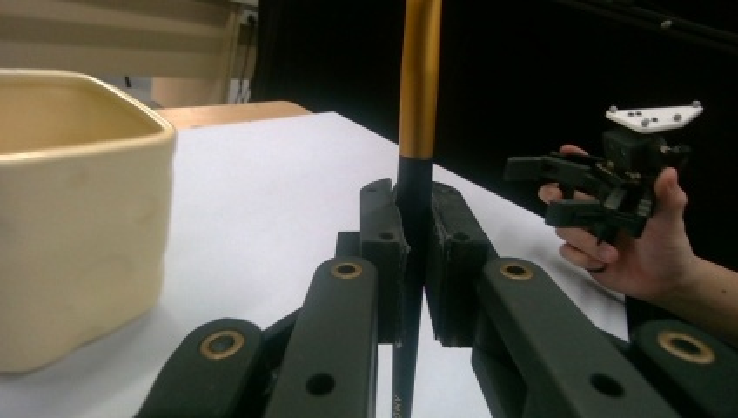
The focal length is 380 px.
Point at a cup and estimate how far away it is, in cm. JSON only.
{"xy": [87, 295], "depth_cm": 17.0}
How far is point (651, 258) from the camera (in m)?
0.35
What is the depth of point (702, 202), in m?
0.93
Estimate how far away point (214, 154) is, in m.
0.41
